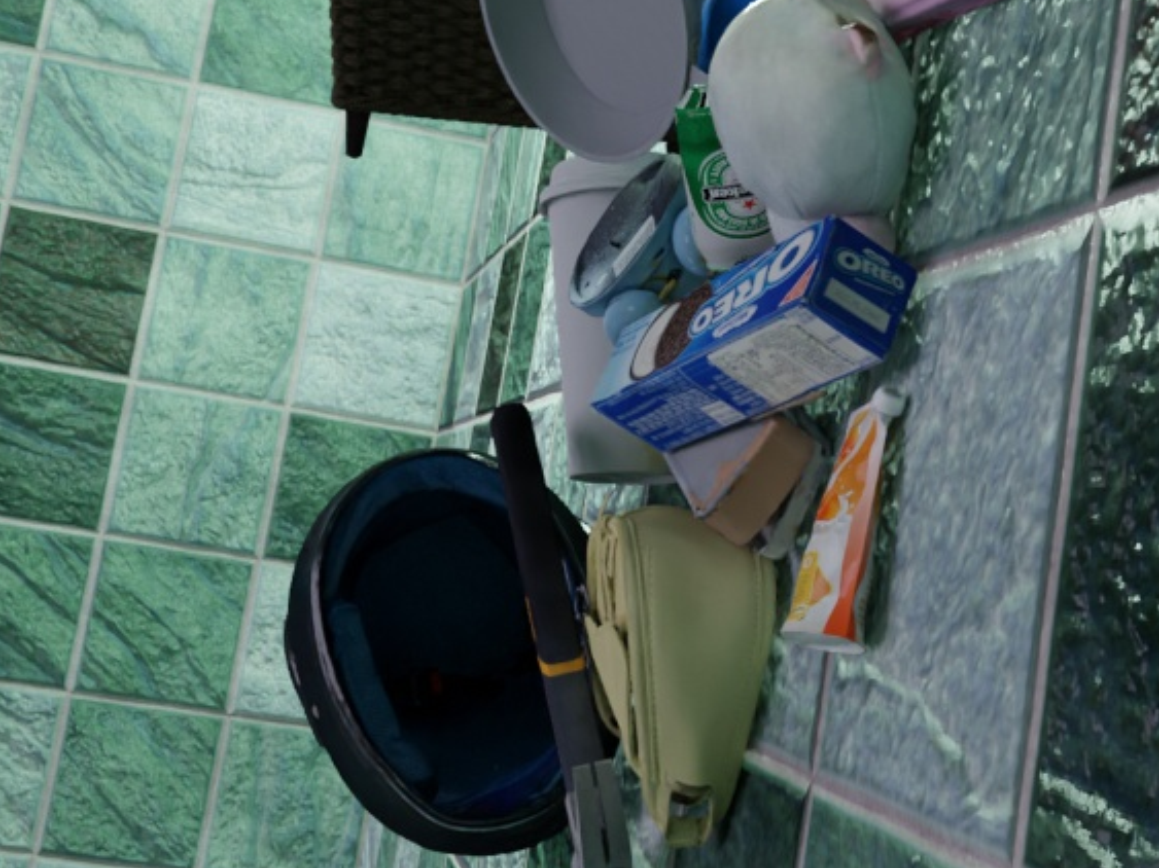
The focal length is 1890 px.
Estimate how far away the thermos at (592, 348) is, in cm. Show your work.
Opposite edges: (589, 160), (615, 482)
Physical size parallel to the image plane: about 22.9 cm
Apparent size = sqrt((615 - 589)^2 + (482 - 160)^2) = 323 px
Distance = focal length * physical size / apparent size = 1890 * 22.9 / 323 = 134.0 cm
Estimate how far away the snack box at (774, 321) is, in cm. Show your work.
Opposite edges: (613, 422), (907, 263)
Physical size parallel to the image plane: about 17.5 cm
Apparent size = sqrt((907 - 613)^2 + (422 - 263)^2) = 334 px
Distance = focal length * physical size / apparent size = 1890 * 17.5 / 334 = 99.0 cm
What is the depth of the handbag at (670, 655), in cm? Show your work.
Opposite edges: (677, 507), (692, 847)
Physical size parallel to the image plane: about 20.2 cm
Apparent size = sqrt((692 - 677)^2 + (847 - 507)^2) = 340 px
Distance = focal length * physical size / apparent size = 1890 * 20.2 / 340 = 112.3 cm
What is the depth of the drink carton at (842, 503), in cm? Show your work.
Opposite edges: (879, 387), (835, 651)
Physical size parallel to the image plane: about 12.8 cm
Apparent size = sqrt((879 - 835)^2 + (651 - 387)^2) = 268 px
Distance = focal length * physical size / apparent size = 1890 * 12.8 / 268 = 90.3 cm
